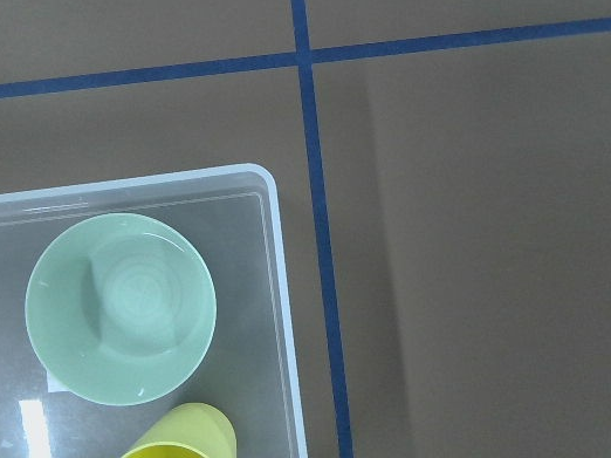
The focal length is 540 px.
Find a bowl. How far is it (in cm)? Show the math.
Pixel: (121, 294)
Opposite edges: (120, 213), (120, 404)
Size in the image = 404 − 213 = 191 px
Real size ≈ 12.2 cm
Depth = focal length × real size ÷ size in the image = 540 × 12.2 ÷ 191 = 34.5 cm
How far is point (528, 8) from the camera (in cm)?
38.1
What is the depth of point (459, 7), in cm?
38.2
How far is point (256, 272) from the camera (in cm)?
38.1
